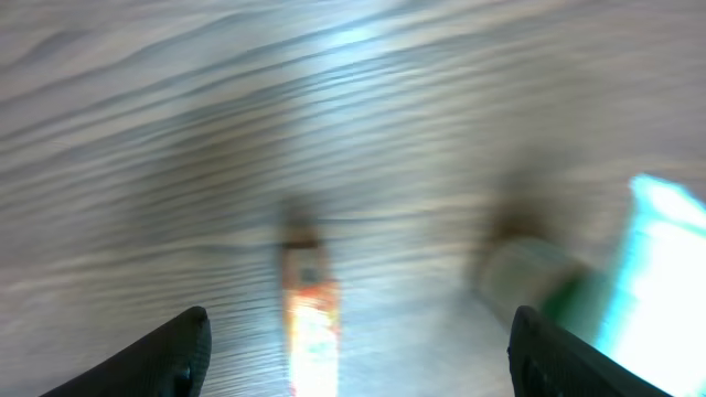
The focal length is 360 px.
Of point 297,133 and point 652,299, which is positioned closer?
point 652,299

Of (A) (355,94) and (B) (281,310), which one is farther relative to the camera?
(B) (281,310)

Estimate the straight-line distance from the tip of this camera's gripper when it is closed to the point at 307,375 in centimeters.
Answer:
11.5

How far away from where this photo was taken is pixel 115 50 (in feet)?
0.590

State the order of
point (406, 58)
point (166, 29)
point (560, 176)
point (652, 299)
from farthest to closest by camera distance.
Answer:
point (560, 176)
point (406, 58)
point (166, 29)
point (652, 299)

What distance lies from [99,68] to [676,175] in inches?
15.27

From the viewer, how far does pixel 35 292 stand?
204 mm

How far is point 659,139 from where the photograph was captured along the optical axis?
10.12 inches

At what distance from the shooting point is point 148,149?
19.5 centimetres

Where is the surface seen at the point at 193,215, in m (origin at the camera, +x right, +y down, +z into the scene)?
(-0.094, 0.009, 0.209)

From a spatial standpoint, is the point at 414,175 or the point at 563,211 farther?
the point at 563,211

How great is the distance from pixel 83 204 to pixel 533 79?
277 millimetres

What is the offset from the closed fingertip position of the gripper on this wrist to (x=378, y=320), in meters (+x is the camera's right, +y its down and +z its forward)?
(0.018, 0.052, 0.158)

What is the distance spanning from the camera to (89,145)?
0.621 feet

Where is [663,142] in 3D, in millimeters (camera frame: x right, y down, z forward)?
(226, -41, 259)

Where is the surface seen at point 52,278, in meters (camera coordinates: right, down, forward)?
(-0.173, 0.045, 0.203)

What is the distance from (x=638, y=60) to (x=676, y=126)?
0.206ft

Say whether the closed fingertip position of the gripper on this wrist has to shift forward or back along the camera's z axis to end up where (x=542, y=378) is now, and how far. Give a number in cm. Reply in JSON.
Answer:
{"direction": "back", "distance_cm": 2.3}

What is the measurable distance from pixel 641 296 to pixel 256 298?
0.203m

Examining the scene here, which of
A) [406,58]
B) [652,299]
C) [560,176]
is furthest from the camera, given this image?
[560,176]

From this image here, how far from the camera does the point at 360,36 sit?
0.201 metres

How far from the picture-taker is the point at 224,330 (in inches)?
9.14

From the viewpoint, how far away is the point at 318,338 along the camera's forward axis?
0.608ft

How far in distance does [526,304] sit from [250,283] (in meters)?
0.164

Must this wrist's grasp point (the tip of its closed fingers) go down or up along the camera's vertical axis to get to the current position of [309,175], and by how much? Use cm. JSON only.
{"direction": "up", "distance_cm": 4.8}

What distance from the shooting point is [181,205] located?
206 millimetres

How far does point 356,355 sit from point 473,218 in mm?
128
